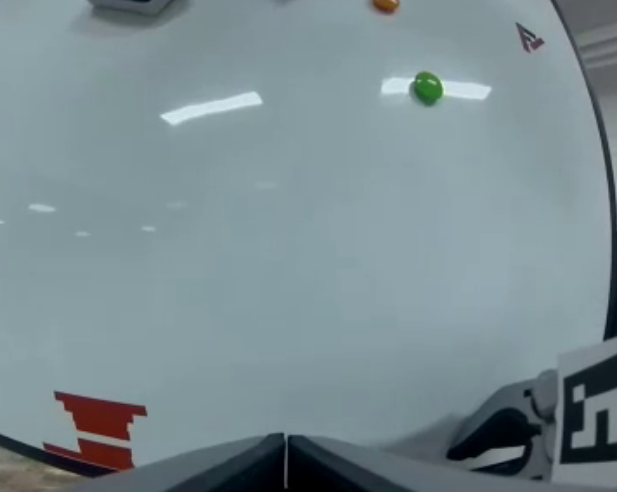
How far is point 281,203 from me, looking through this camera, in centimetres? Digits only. 20.7
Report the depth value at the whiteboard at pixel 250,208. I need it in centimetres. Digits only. 20.3
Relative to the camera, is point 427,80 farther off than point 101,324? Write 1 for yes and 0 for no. 1
